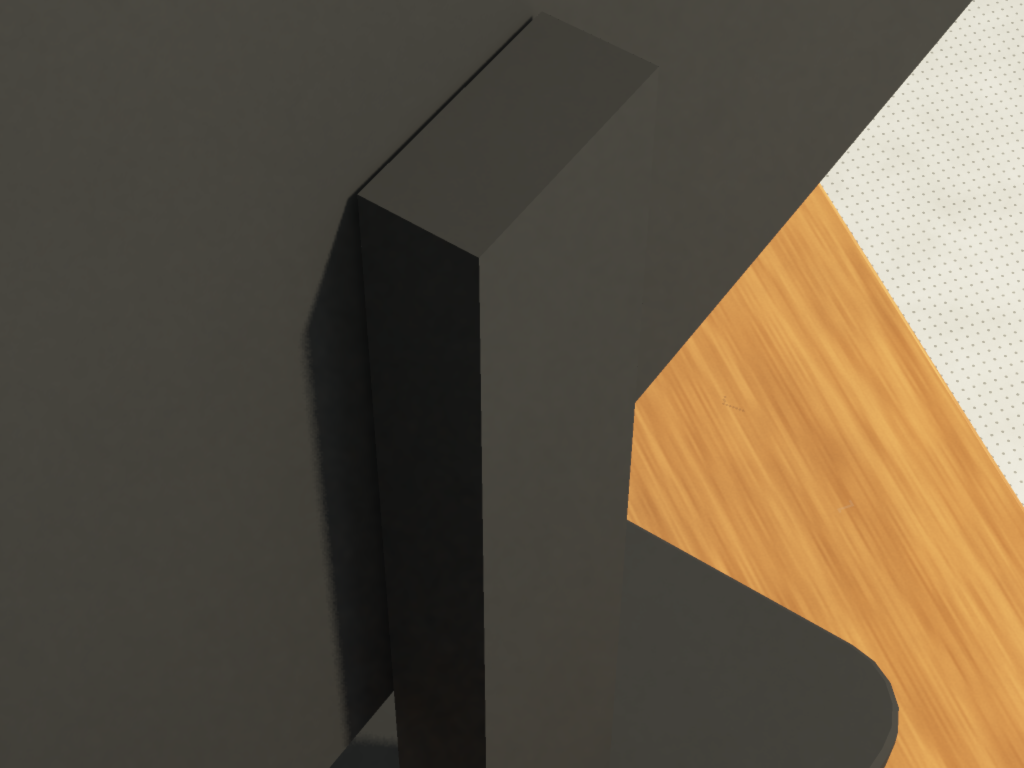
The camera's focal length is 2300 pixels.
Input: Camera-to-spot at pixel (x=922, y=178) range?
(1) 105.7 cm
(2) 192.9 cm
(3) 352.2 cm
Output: 2
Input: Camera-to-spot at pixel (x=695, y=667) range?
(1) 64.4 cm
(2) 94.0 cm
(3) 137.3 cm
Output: 1
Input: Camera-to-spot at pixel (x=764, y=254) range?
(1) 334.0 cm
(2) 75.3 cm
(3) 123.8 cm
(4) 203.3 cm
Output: 2
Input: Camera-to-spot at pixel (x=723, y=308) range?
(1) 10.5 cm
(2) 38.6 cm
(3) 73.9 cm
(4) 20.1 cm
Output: 3
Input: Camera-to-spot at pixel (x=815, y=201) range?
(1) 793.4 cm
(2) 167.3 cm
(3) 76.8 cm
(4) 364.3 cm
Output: 3
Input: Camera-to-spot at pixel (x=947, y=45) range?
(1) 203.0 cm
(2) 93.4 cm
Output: 1
